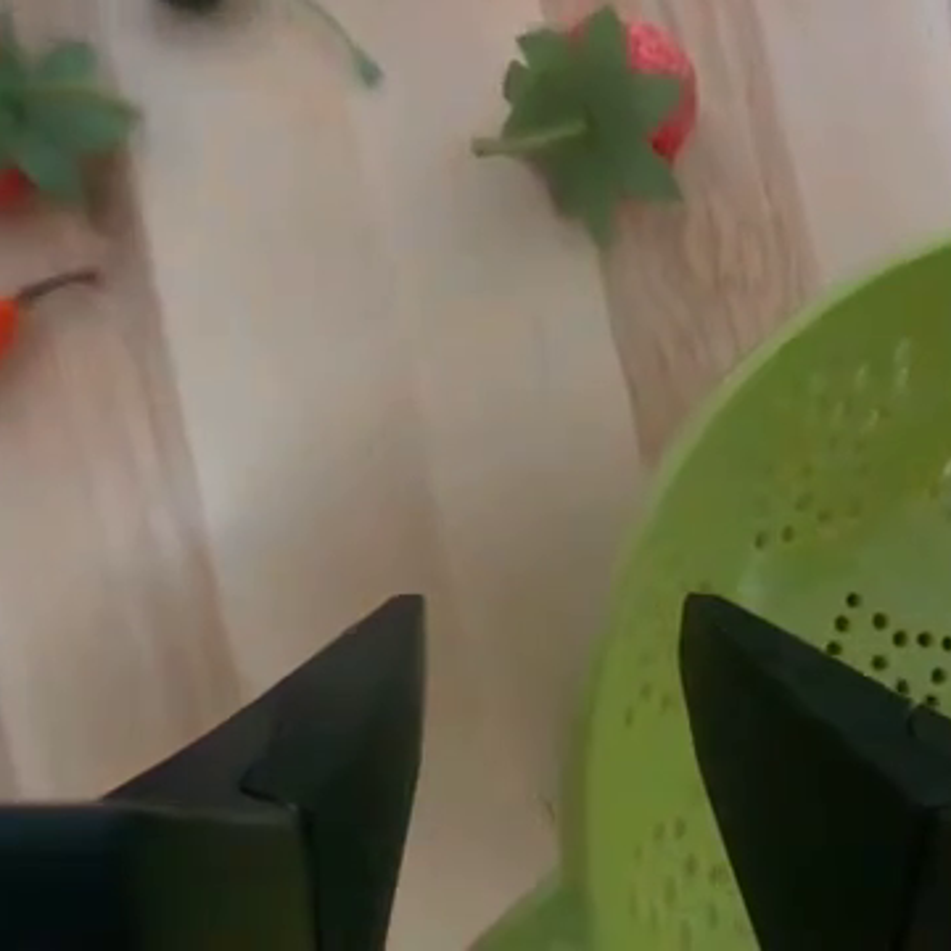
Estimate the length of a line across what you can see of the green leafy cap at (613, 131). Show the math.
Physical span ~ 3.4 cm
Edge pixels: (515, 61), (672, 173)
Span in the image = sqrt((672 - 515)**2 + (173 - 61)**2) = 193 px
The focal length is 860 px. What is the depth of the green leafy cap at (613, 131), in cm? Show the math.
Depth = focal length * physical span / span in the image = 860 * 3.4 / 193 = 15.2 cm
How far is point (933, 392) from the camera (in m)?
0.139
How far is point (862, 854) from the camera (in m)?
0.065
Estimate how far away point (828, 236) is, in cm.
17.9
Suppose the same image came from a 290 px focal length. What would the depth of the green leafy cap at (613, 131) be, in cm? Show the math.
Depth = focal length * physical span / span in the image = 290 * 3.4 / 193 = 5.1 cm
